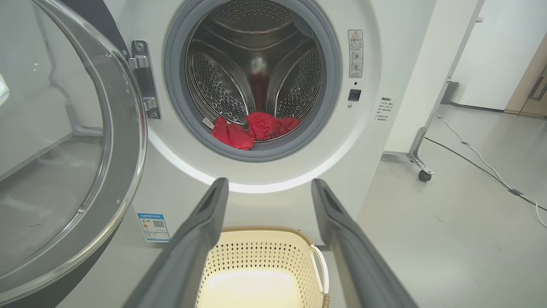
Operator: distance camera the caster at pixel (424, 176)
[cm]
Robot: 103.3 cm
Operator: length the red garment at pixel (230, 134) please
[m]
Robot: 0.094 m
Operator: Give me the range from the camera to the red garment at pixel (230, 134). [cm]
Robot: 46.7 cm
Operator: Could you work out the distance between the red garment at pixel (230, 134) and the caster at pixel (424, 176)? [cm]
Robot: 102.3 cm
